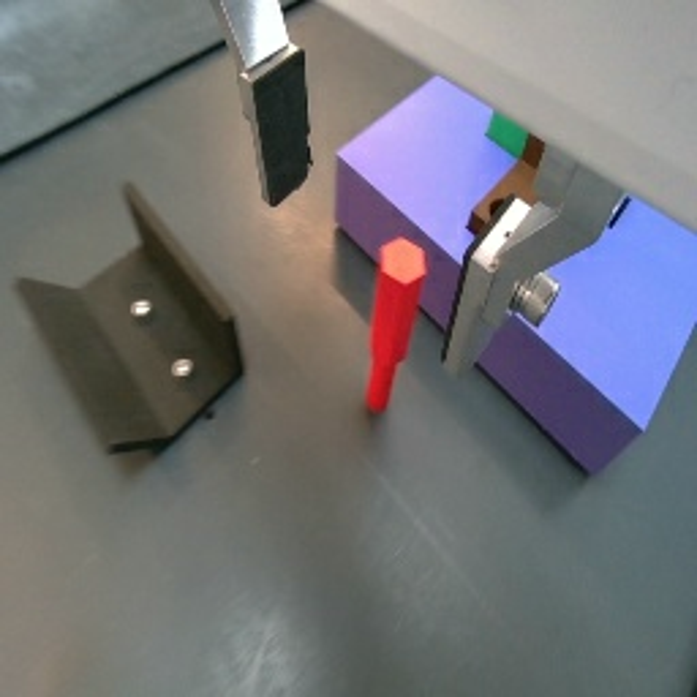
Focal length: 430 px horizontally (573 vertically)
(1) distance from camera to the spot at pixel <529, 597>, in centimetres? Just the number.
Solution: 23.1
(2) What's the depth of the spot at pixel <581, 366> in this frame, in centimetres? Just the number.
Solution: 23.3
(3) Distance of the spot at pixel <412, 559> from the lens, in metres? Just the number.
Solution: 0.237
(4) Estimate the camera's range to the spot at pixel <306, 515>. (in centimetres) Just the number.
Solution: 24.5
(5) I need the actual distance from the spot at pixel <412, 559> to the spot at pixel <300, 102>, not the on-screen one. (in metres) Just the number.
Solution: 0.185
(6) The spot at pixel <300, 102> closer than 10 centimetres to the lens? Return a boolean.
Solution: false
